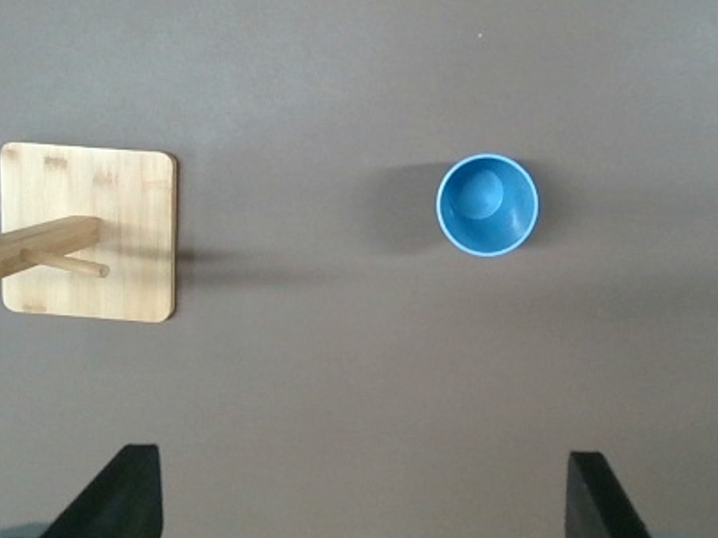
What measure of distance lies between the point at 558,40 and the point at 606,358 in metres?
0.302

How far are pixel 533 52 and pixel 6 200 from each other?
505mm

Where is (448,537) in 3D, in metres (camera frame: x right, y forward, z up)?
(0.090, 0.701, -0.267)

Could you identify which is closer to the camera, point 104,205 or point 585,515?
point 585,515

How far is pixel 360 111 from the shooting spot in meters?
0.625

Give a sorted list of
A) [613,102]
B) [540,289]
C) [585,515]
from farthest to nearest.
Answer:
[540,289], [613,102], [585,515]

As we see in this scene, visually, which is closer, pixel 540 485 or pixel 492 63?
pixel 492 63

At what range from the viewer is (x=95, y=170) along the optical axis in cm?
64.8

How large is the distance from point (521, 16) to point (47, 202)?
18.39 inches

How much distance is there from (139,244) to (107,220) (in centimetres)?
3.7

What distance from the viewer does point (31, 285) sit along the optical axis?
2.219 feet

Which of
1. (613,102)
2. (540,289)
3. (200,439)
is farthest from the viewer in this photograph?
(200,439)

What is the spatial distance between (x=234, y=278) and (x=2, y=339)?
238mm

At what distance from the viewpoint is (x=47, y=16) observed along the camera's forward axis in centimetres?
63.3

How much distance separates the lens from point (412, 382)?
67.2cm

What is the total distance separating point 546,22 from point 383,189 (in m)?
0.210

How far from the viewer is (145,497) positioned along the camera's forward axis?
0.151 meters

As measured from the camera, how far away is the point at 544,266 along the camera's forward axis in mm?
639

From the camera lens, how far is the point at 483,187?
61.8 cm

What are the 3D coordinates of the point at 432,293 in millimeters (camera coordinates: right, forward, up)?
(70, 653, -22)

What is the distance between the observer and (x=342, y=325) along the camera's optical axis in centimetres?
66.7

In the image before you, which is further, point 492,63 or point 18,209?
point 18,209

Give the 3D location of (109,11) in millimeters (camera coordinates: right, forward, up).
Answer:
(-225, 627, 234)
